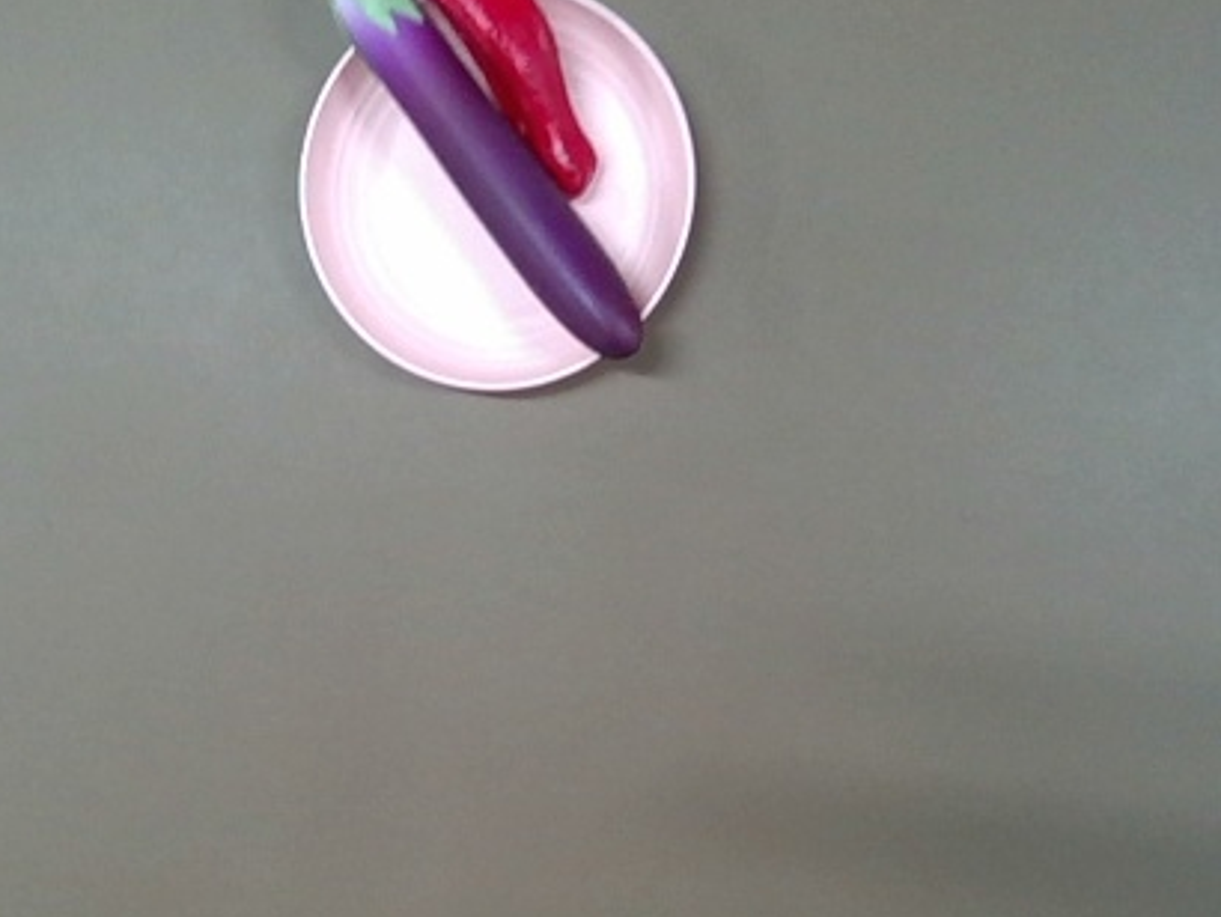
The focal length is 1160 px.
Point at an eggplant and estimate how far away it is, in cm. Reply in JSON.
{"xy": [525, 212], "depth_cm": 55.0}
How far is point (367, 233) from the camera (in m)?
0.60
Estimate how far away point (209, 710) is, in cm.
65.6
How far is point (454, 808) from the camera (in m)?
0.65
